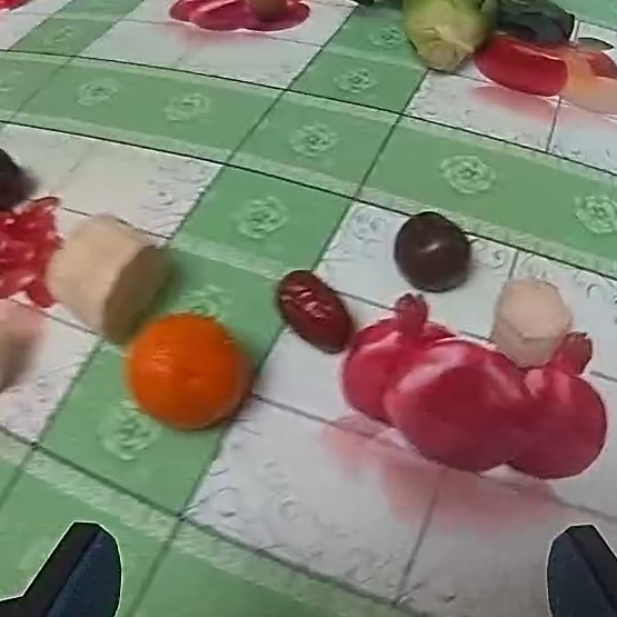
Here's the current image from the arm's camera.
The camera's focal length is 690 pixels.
If this image were projected onto a thin screen and watched from behind the screen, would the beige chunk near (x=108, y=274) appear to the right or left of the dark round fruit near (x=429, y=244)?
right
If the image is turned a quarter turn clockwise, does the beige chunk end up higher or lower than the dark round fruit near (x=429, y=244)?
higher
